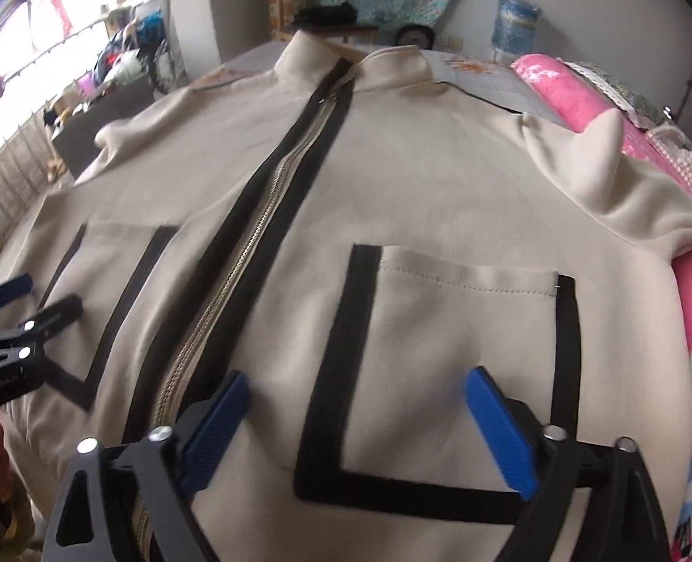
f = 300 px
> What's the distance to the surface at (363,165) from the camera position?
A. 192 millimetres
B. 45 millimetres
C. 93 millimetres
A. 192 millimetres
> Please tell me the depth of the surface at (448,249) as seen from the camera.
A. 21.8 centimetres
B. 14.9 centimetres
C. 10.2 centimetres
B. 14.9 centimetres
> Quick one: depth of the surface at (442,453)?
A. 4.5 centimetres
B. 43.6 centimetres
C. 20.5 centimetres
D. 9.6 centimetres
D. 9.6 centimetres
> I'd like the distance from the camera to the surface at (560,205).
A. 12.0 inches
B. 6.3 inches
B. 6.3 inches
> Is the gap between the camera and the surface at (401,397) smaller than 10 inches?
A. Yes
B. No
A. Yes
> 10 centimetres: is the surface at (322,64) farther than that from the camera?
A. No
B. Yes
B. Yes
